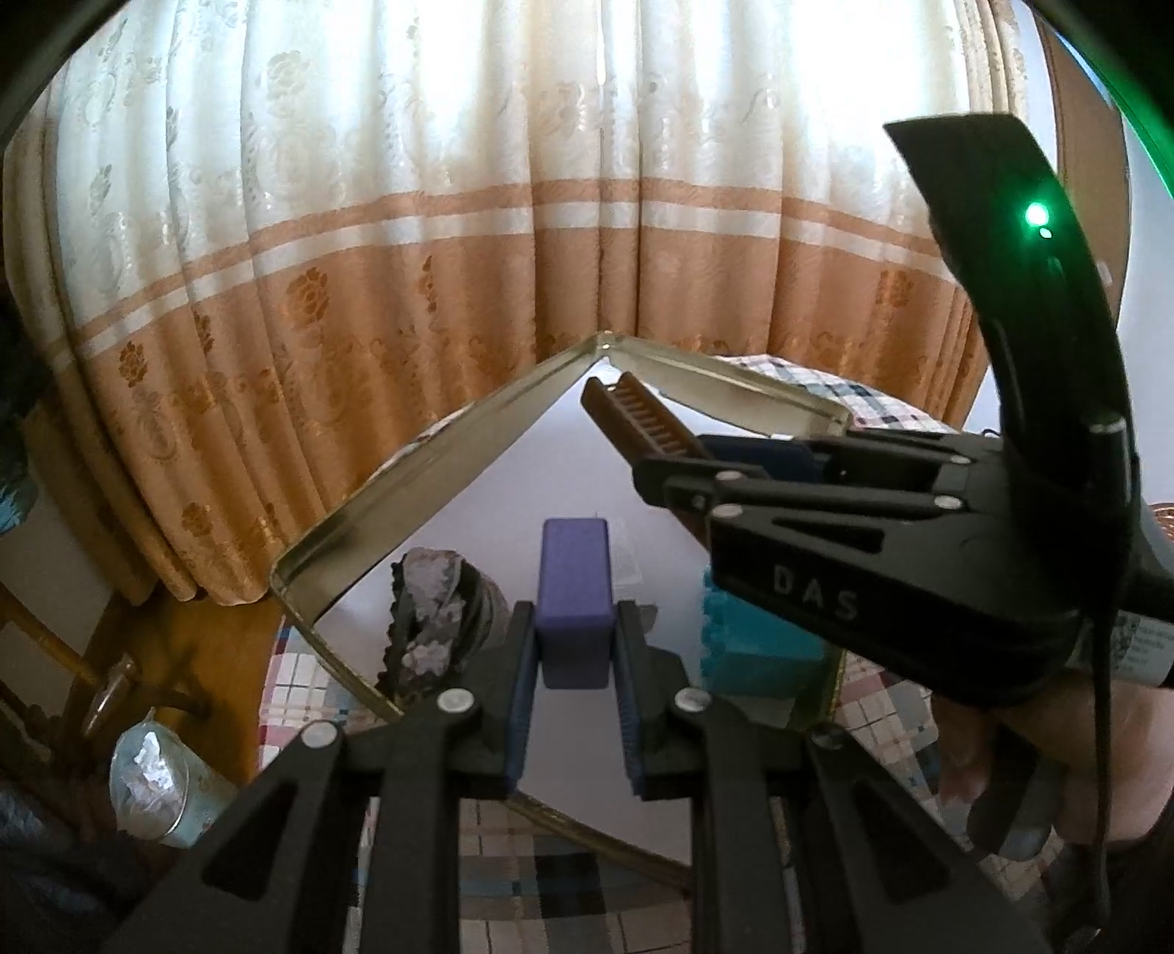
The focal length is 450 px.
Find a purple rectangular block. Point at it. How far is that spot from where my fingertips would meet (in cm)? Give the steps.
Where the fingertips would meet: pixel (573, 618), depth ≈ 13.1 cm
Purple rectangular block: pixel (577, 610), depth ≈ 10.6 cm
Forward = object depth - fingertip depth = 10.6 - 13.1 = -2.5 cm
Right of the fingertips ≈ 0.1 cm
Down from the fingertips ≈ -0.8 cm
Distance = √(forward² + right² + down²) = √((-2.5)² + 0.1² + (-0.8)²) = 2.6 cm
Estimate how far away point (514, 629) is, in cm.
10.3
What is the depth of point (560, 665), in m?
0.115
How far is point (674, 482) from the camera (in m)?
0.142
